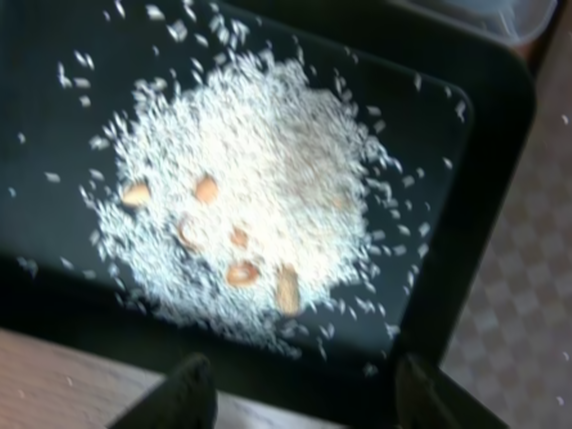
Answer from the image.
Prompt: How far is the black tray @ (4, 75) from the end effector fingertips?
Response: 218 millimetres

